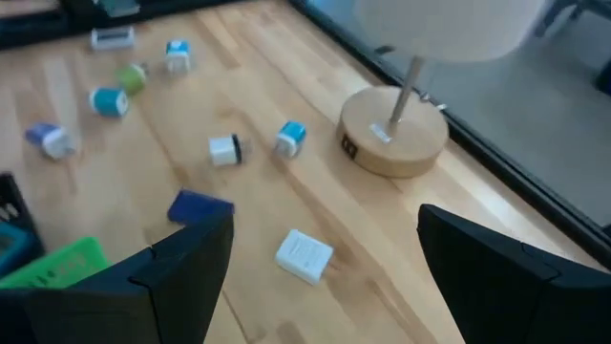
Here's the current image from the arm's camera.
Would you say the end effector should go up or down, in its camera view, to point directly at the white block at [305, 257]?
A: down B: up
A
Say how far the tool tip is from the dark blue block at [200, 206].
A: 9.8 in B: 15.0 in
A
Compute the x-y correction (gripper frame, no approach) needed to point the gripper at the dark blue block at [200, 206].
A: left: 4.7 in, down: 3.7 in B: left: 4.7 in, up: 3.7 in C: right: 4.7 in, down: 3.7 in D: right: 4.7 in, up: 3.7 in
A
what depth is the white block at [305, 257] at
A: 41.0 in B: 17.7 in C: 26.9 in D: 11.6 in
D
